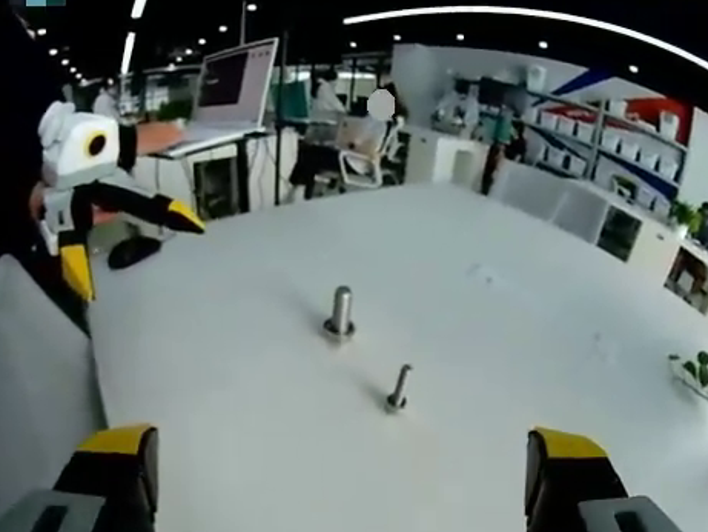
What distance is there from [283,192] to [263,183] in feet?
0.749

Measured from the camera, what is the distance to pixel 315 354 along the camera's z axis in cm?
35.7

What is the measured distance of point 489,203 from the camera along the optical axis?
3.447 ft

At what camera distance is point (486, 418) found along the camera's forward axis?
29.3 cm

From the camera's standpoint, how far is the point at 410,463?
0.805 feet

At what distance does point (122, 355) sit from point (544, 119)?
5.317m

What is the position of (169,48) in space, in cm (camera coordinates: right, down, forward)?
(-260.0, -329.7, 344.3)

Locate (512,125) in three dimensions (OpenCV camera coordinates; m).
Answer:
(2.171, -1.938, 3.789)

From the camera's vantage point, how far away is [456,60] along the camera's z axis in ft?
13.726

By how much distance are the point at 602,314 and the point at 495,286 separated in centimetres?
25.1

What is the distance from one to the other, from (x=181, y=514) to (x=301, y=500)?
0.327 ft

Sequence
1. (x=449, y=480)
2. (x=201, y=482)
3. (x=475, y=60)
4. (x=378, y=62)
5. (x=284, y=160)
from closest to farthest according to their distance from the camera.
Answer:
1. (x=201, y=482)
2. (x=449, y=480)
3. (x=284, y=160)
4. (x=475, y=60)
5. (x=378, y=62)

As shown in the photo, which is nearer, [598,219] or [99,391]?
[99,391]

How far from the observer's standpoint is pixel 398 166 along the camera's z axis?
3623mm

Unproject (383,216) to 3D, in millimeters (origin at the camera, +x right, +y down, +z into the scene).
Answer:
(72, -123, 792)

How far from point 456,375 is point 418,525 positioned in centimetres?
18.3

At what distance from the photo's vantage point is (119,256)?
0.469 metres

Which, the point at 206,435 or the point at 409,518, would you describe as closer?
the point at 409,518

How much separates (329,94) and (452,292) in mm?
3410

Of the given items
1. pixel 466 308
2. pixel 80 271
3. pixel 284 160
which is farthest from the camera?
pixel 284 160

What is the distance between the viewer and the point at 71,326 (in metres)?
0.293

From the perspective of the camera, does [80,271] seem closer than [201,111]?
Yes

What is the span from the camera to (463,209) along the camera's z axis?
3.059 ft
